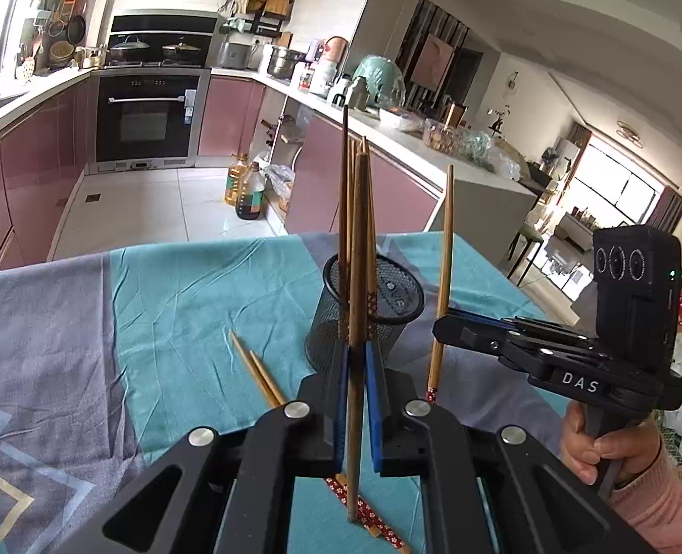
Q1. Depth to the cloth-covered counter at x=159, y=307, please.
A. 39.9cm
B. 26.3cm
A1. B

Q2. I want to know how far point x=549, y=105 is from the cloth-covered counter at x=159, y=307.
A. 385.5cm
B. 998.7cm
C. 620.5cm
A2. C

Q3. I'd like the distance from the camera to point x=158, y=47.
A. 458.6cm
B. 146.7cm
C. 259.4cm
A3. B

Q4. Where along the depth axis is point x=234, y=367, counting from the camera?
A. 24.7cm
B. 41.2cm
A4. A

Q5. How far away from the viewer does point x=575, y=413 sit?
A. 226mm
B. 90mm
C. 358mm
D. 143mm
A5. D

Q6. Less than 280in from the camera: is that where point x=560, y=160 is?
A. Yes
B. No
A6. A

